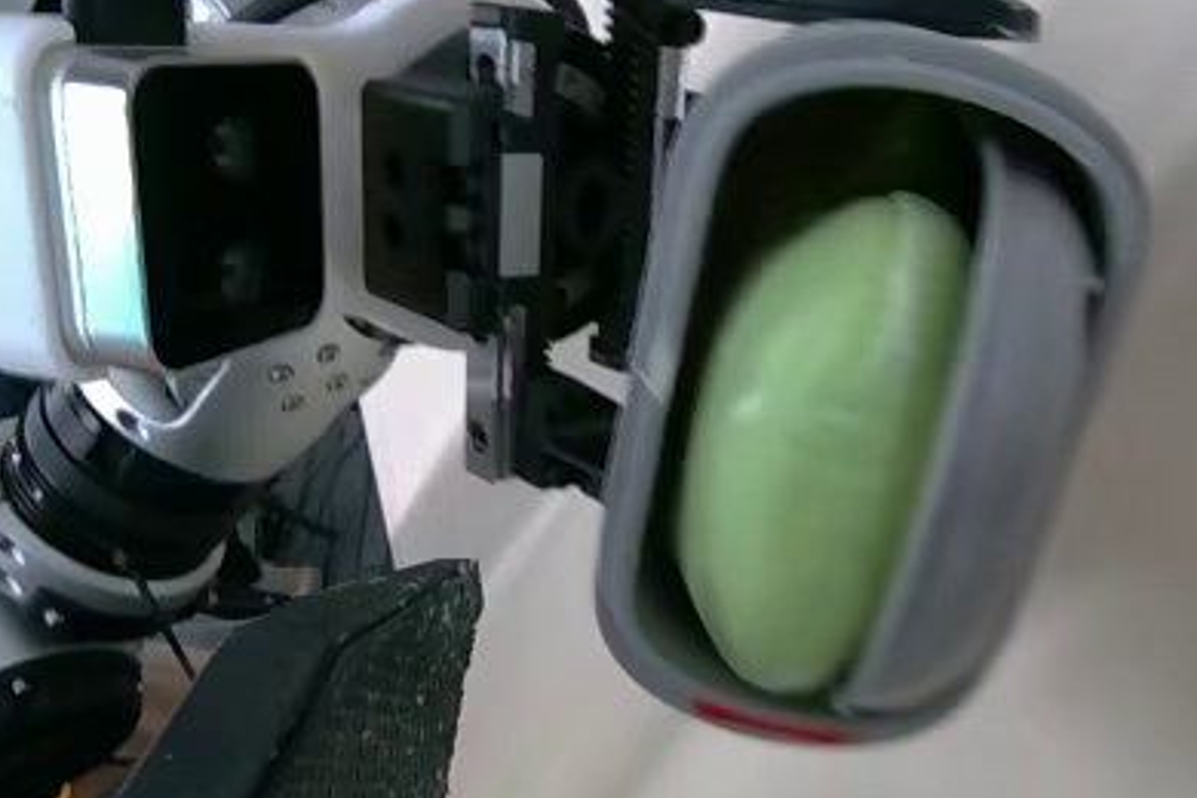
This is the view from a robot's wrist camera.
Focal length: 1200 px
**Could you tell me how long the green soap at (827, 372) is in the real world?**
4.6 cm

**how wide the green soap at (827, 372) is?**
2.2 cm

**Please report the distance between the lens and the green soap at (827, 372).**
10.1 cm

